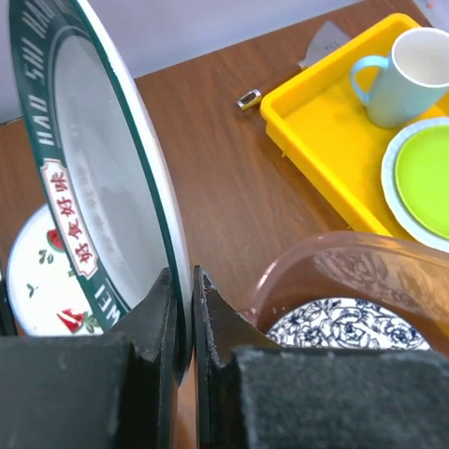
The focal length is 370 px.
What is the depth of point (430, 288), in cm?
33.1
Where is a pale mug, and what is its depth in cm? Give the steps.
Location: (427, 61)
Endpoints: (393, 44), (431, 105)
Size in the image = √((431 - 393)² + (105 - 44)²) = 72 px
True size ≈ 8.4 cm
Distance = focal length × true size / size in the image = 370 × 8.4 / 72 = 43.2 cm
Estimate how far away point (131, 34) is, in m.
0.499
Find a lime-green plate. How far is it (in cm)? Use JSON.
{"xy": [439, 161], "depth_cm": 44.3}
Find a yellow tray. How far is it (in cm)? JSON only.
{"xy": [320, 126], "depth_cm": 50.1}
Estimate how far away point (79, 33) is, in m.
0.151
